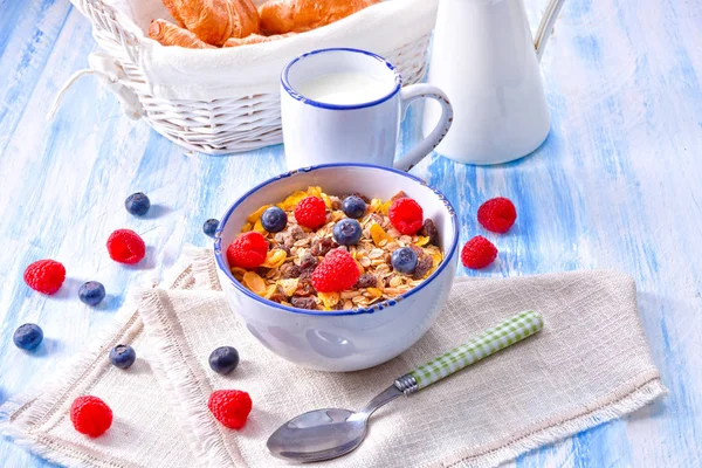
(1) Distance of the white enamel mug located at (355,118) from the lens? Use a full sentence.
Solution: Along the camera's viewing axis, the white enamel mug located at (355,118) is 0.893 meters out.
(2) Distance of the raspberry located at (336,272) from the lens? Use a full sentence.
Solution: Along the camera's viewing axis, the raspberry located at (336,272) is 0.767 meters out.
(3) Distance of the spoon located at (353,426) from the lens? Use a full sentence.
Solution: Along the camera's viewing axis, the spoon located at (353,426) is 0.782 meters out.
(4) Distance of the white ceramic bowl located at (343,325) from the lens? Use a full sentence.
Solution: Along the camera's viewing axis, the white ceramic bowl located at (343,325) is 0.754 meters out.
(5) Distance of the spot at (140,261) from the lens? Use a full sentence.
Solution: Along the camera's viewing axis, the spot at (140,261) is 0.929 meters out.
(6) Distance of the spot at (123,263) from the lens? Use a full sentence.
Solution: Along the camera's viewing axis, the spot at (123,263) is 0.926 meters out.
